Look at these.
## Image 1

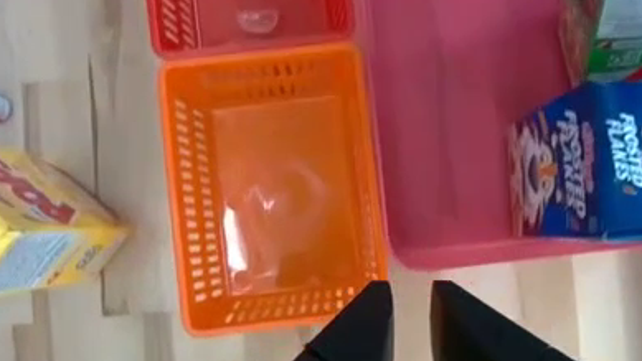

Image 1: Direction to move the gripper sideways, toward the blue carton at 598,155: right.
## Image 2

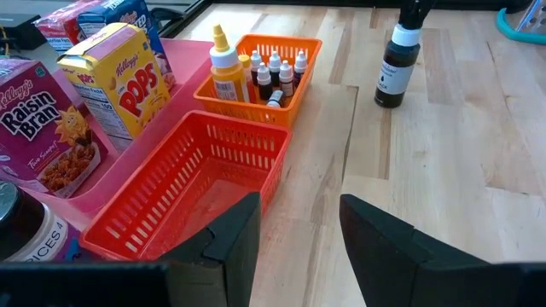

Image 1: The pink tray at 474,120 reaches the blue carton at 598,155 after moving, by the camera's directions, 3.1 centimeters right, 3.8 centimeters down and 12.3 centimeters back.
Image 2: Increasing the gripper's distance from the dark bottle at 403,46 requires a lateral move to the left.
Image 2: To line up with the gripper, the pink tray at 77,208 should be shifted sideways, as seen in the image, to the right.
